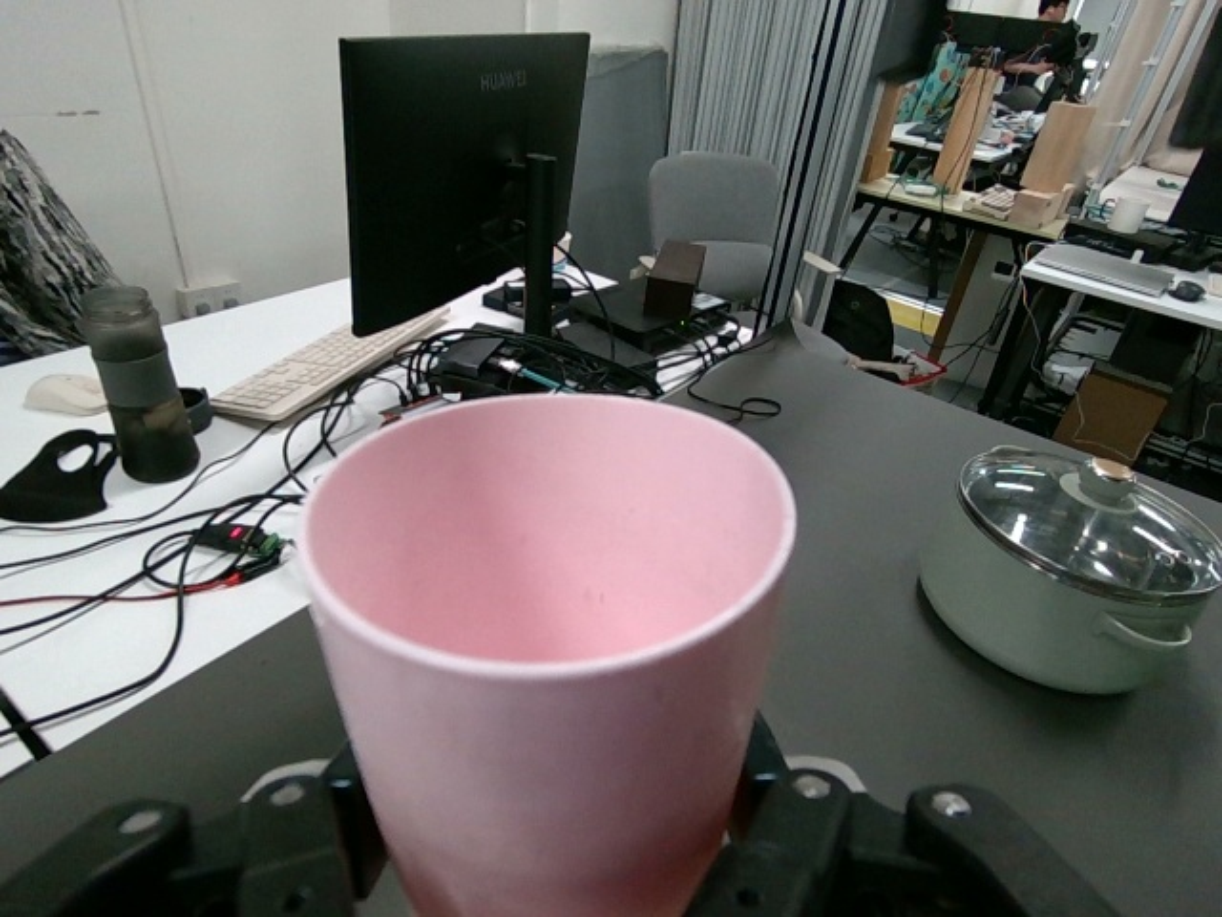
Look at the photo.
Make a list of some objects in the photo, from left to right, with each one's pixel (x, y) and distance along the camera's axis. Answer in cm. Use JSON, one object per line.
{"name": "black face mask", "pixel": [41, 491], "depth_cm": 80.8}
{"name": "white computer mouse", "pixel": [67, 394], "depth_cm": 95.3}
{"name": "dark water bottle", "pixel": [121, 327], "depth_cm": 76.2}
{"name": "white keyboard", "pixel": [279, 390], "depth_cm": 101.2}
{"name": "black computer monitor", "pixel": [461, 151], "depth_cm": 90.8}
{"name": "brown box", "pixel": [673, 283], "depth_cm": 124.2}
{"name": "gray office chair", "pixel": [728, 205], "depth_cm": 223.1}
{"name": "white keyboard", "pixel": [997, 201], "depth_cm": 241.5}
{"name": "brown box", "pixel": [1030, 209], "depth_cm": 230.4}
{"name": "green pot with lid", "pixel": [1060, 572], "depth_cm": 63.6}
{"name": "brown box", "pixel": [1112, 413], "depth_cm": 260.1}
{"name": "silver laptop", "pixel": [1146, 279], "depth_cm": 198.9}

